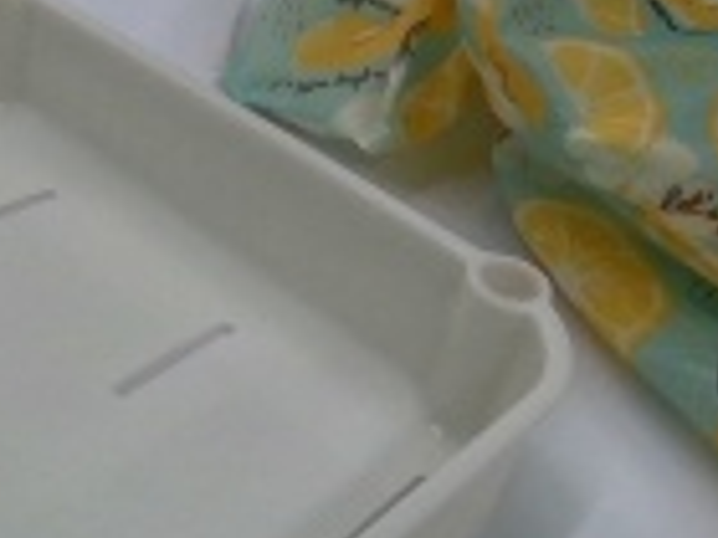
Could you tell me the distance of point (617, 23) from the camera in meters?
0.271

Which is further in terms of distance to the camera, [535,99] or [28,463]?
[535,99]

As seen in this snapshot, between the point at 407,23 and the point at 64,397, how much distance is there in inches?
5.15

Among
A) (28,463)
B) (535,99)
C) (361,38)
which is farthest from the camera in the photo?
(361,38)

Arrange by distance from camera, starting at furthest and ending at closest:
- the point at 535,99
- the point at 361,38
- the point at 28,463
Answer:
the point at 361,38
the point at 535,99
the point at 28,463

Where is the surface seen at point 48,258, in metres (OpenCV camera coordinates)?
(-0.075, -0.002, 0.261)

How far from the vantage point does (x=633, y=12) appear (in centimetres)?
27.5

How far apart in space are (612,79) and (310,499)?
4.47 inches

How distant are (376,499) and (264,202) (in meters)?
0.075

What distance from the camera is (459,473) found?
186 mm

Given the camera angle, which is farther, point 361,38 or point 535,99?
point 361,38

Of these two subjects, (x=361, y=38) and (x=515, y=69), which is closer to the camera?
(x=515, y=69)

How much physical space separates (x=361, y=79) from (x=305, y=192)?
0.054 metres

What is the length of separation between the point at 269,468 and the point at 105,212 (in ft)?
0.284

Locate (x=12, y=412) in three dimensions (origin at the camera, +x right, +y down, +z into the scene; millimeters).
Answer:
(-72, 30, 228)

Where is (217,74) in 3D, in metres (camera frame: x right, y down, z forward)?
(-0.046, -0.063, 0.355)

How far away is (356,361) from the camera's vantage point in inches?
9.85

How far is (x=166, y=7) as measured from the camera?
1.252 ft

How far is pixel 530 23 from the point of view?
0.861 feet

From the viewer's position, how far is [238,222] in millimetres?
268

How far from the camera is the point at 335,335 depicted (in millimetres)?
255

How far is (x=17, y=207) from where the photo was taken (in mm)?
273

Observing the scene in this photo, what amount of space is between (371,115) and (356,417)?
90 millimetres
